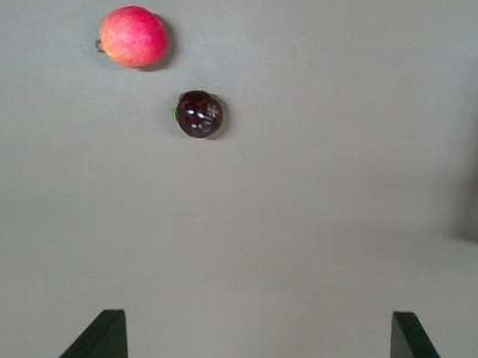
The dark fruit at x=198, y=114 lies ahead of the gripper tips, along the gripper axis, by 0.41 m.
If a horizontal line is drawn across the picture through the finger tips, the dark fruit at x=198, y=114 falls above it.
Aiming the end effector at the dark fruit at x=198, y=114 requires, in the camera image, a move up.
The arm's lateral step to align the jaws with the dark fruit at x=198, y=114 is 0.10 m left.
